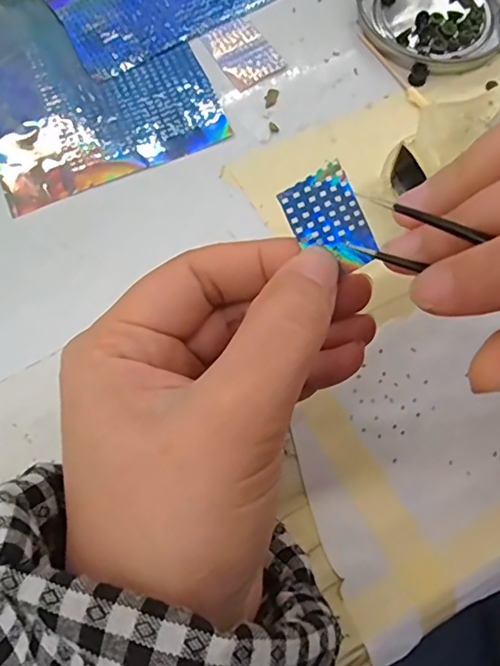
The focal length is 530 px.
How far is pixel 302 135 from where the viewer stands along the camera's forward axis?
0.819 ft

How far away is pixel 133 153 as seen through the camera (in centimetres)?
24.6

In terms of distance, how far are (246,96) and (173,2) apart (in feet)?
0.23

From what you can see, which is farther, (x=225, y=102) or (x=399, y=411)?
(x=225, y=102)

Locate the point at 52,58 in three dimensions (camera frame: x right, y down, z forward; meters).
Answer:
(-0.096, -0.134, 0.265)

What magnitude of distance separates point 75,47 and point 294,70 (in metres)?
0.11

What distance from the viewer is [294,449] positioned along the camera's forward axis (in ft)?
0.67

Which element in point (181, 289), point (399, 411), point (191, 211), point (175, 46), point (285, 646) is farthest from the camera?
point (175, 46)

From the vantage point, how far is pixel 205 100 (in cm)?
25.5

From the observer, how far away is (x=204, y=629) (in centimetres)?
10.3

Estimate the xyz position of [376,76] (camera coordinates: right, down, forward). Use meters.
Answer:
(0.062, -0.124, 0.259)

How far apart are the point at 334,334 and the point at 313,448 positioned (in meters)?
0.06

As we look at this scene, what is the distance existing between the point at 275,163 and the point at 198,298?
0.381ft

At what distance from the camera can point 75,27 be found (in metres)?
0.27

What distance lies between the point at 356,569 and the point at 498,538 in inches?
2.15

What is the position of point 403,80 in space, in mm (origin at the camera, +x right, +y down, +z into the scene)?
(74, -121, 256)

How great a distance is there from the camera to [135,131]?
0.825 feet

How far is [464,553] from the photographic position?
19.0cm

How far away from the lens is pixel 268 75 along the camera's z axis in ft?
0.86

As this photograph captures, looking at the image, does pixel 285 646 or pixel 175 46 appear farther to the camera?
pixel 175 46

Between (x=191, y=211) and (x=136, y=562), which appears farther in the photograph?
(x=191, y=211)

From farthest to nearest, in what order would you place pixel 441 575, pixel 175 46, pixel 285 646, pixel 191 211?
pixel 175 46 → pixel 191 211 → pixel 441 575 → pixel 285 646

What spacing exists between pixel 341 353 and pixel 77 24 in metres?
0.23
